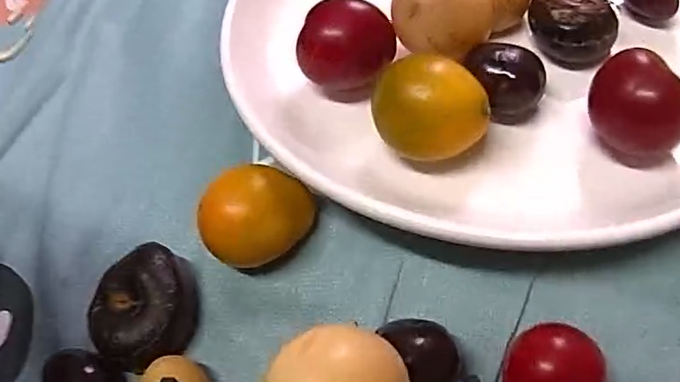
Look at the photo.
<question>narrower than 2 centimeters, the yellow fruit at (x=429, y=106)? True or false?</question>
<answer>False.</answer>
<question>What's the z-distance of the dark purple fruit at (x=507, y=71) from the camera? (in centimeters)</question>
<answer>The depth is 18.3 centimeters.</answer>
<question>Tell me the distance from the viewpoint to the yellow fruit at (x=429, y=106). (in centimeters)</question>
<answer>Approximately 17.3 centimeters.</answer>
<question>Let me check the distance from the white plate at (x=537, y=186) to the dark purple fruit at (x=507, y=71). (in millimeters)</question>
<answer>Roughly 44 millimeters.</answer>
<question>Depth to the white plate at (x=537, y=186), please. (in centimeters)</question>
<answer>It's roughly 18.6 centimeters from the lens.</answer>
